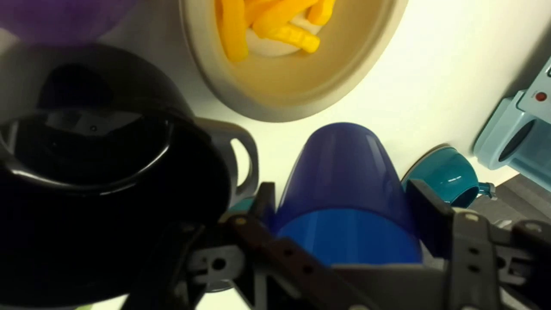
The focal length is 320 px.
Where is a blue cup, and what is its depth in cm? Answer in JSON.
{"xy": [322, 201], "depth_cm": 13.7}
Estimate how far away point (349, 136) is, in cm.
17.7
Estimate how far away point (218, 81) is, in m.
0.176
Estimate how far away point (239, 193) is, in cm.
16.7
